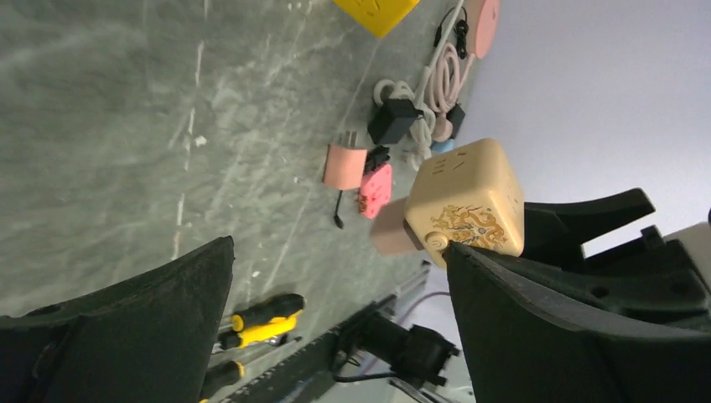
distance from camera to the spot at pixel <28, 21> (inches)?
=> 6.1
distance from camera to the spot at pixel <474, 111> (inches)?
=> 30.2
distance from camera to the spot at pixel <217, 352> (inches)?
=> 12.6
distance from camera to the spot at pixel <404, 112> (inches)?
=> 15.2
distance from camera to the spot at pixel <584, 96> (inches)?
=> 26.1
